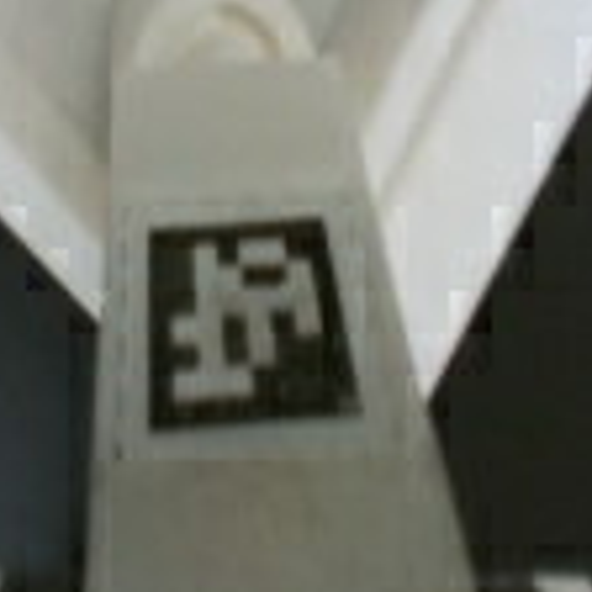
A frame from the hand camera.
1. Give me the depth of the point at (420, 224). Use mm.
145mm.
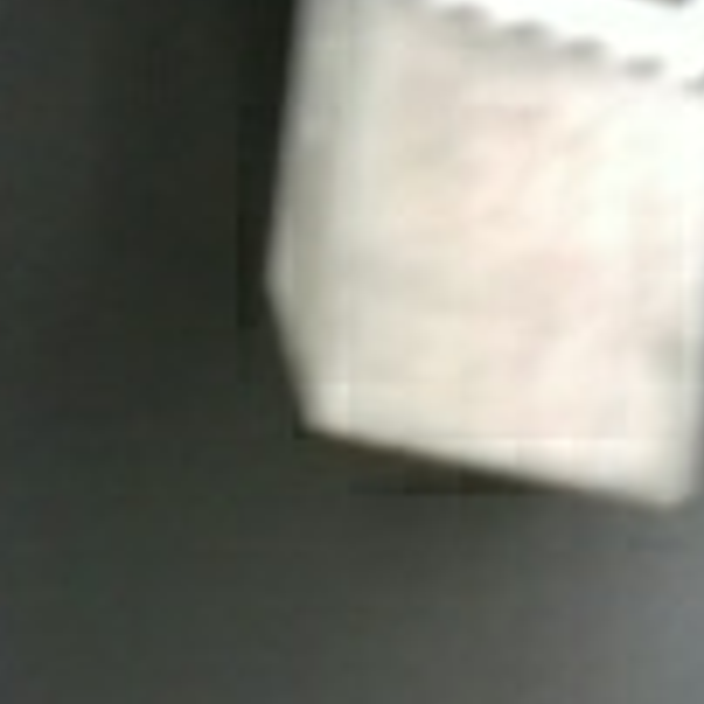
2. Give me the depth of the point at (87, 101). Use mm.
107mm.
